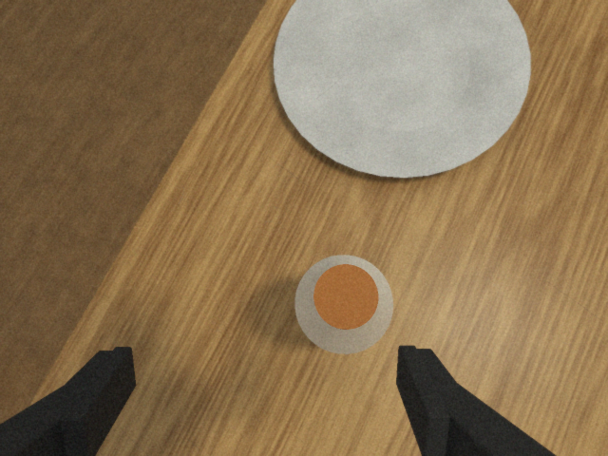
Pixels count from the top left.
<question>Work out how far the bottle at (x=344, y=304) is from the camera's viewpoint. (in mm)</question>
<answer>202 millimeters</answer>
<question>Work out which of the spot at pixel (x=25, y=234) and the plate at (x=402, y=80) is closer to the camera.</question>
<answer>the plate at (x=402, y=80)</answer>
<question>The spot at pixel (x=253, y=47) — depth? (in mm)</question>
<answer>437 millimeters</answer>
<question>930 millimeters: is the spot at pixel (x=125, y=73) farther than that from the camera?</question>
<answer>yes</answer>
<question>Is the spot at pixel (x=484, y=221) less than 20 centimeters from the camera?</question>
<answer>no</answer>
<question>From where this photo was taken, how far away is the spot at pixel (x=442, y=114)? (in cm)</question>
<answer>40.2 centimeters</answer>
